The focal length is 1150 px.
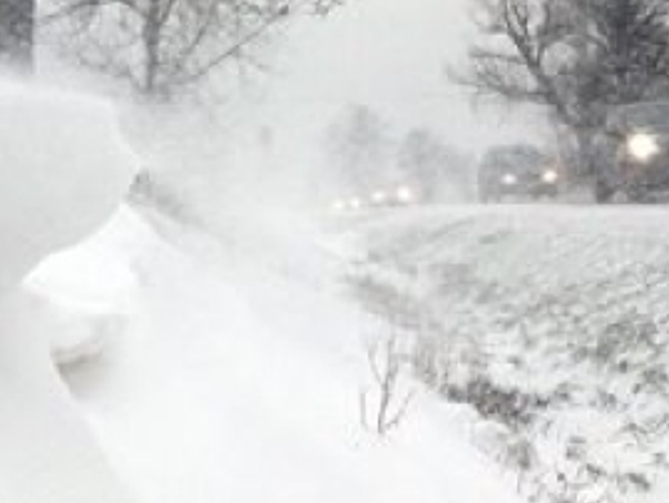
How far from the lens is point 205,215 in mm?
12936

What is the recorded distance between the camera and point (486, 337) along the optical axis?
11.2m

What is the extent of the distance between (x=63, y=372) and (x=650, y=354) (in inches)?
264

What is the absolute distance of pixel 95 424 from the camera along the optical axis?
265cm

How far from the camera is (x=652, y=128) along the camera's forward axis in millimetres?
19569

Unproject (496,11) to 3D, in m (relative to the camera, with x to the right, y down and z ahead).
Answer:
(7.17, -10.76, 51.56)

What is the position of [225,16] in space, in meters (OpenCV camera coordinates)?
(-1.89, -4.05, 19.50)

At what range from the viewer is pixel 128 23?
26766 millimetres

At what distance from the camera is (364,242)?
25.5 meters

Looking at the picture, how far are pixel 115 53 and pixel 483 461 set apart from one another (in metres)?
24.6

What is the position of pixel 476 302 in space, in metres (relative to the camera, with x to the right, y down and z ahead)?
(1.62, 0.58, 13.52)

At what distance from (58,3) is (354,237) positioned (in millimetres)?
9433

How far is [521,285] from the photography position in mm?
13458

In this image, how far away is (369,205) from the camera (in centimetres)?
5411

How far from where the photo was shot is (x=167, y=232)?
832 centimetres

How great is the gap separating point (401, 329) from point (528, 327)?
1719 millimetres
